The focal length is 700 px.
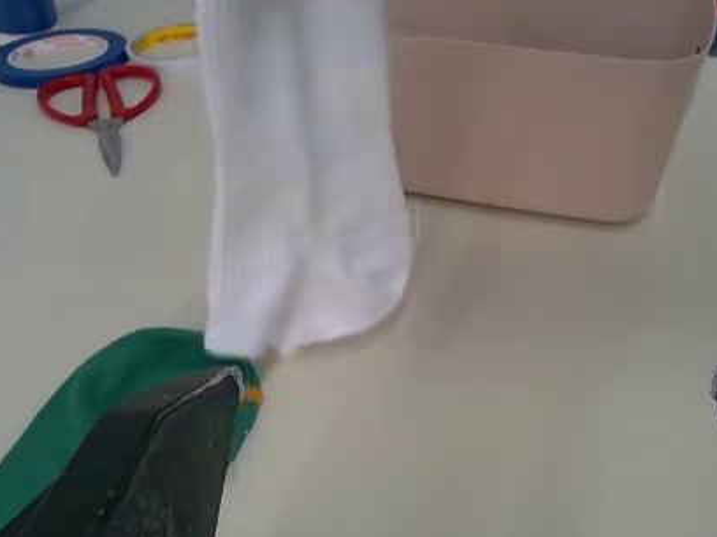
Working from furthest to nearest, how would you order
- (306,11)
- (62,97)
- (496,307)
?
(62,97)
(496,307)
(306,11)

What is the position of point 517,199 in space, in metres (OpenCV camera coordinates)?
(0.092, -0.040, 0.398)

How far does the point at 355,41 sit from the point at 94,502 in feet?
0.696

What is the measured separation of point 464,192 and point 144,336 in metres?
0.198

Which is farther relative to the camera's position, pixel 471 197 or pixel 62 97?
pixel 62 97

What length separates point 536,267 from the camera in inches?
14.24

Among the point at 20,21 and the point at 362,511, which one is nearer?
the point at 362,511

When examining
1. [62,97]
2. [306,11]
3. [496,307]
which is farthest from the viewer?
[62,97]

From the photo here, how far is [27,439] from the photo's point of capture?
0.268m

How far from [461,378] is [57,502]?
0.249 meters

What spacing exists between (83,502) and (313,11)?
20.1 centimetres

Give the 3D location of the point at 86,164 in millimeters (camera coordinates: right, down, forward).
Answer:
(-184, -70, 497)

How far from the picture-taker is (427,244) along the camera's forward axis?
387mm

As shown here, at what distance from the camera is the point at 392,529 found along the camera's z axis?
241 mm

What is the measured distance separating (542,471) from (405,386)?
0.071 meters

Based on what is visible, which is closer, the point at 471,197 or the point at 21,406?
the point at 21,406

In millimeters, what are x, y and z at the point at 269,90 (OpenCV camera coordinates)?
(-28, -58, 236)

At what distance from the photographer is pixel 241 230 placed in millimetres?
257

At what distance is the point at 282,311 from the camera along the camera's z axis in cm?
29.2

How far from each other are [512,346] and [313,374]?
9.1 cm

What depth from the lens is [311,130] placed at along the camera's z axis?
25.9 cm

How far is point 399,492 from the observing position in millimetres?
255

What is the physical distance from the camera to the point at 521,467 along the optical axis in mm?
258
